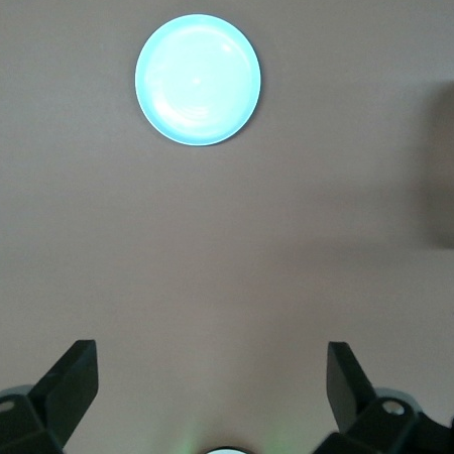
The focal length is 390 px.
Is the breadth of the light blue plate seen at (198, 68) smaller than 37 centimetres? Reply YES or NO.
YES

